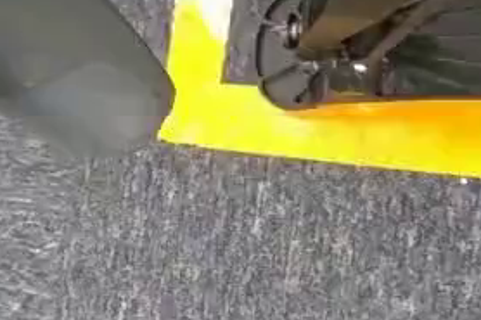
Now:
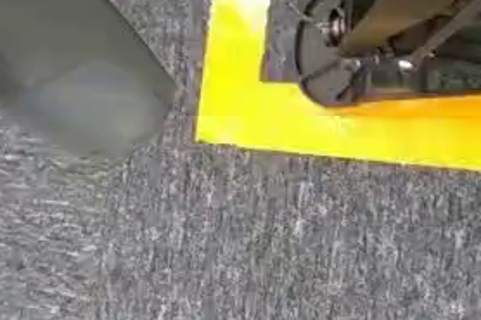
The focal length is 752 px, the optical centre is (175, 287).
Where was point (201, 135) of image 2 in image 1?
[163, 135]
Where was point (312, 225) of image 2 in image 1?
[270, 224]
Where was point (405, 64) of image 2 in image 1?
[360, 68]
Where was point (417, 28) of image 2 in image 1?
[370, 31]
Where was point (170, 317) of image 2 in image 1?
[130, 314]
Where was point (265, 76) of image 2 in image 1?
[226, 78]
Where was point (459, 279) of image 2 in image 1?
[410, 277]
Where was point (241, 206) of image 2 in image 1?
[201, 205]
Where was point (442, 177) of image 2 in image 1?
[394, 178]
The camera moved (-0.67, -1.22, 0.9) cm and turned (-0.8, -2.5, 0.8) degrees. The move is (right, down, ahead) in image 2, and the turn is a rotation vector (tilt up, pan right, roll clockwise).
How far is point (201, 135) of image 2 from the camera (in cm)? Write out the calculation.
Same point in image 1: (163, 135)
Lens distortion: small
With the camera's turn undone = (163, 135) rotated by (0.8, 2.5, -0.8) degrees = (194, 124)
Disparity in y = 124 - 135 = -11 px
Pixels from centre = 124 - 287 = -163 px
Depth = (focal length * move down - pixels from centre * move ahead) / disparity = (752 * (-1.22) - (-163) * 0.9) / (-11) = (-917.44 - (-146.7)) / (-11) = -770.74 / (-11) = 70.1 cm
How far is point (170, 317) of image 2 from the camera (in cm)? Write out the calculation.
Same point in image 1: (130, 314)
Lens distortion: small
With the camera's turn undone = (130, 314) rotated by (0.8, 2.5, -0.8) degrees = (163, 304)
Disparity in y = 304 - 317 = -13 px
Pixels from centre = 304 - 287 = 17 px
Depth = (focal length * move down - pixels from centre * move ahead) / disparity = (752 * (-1.22) - 17 * 0.9) / (-13) = (-917.44 - 15.3) / (-13) = -932.74 / (-13) = 71.7 cm
